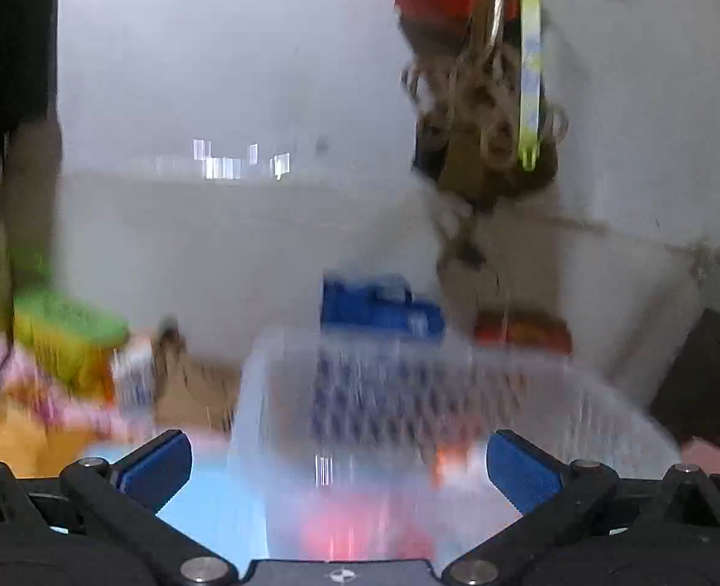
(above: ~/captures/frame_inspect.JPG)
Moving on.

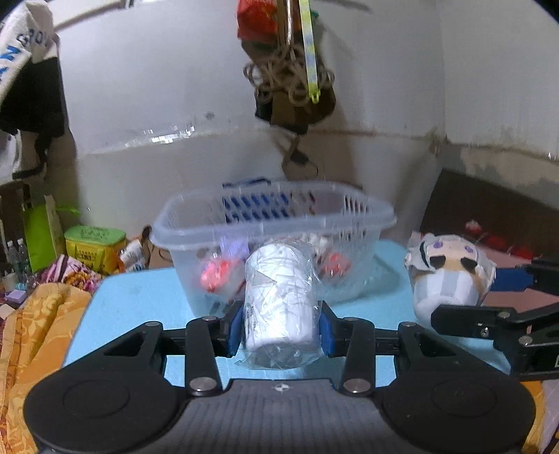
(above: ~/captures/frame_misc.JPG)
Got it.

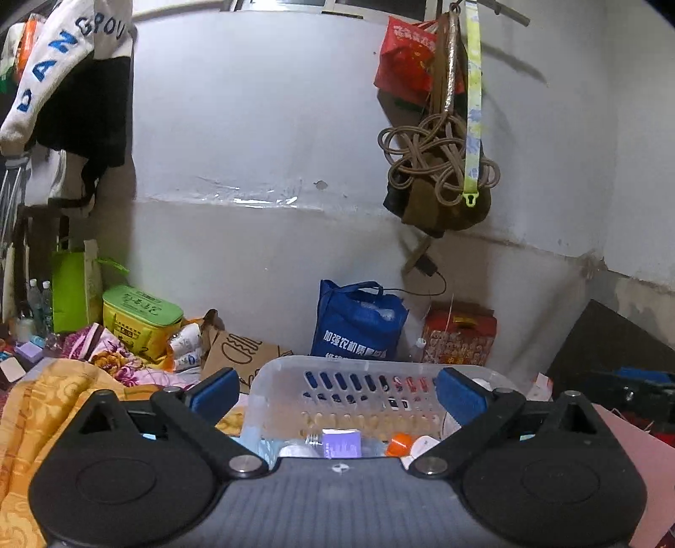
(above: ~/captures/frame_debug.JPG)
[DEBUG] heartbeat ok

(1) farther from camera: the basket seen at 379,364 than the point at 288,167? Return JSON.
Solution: {"value": false}
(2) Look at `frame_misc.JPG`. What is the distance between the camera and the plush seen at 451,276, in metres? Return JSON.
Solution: {"value_m": 0.134}
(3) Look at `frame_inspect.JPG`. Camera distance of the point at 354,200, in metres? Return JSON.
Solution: {"value_m": 0.992}
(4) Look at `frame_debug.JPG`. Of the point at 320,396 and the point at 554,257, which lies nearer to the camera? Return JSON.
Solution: {"value": "point at 320,396"}
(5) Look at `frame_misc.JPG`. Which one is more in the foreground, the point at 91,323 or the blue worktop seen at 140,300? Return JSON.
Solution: {"value": "point at 91,323"}
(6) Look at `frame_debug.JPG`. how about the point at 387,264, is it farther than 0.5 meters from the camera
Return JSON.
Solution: {"value": true}
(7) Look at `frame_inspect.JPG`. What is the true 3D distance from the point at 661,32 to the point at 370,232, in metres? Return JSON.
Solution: {"value_m": 1.050}
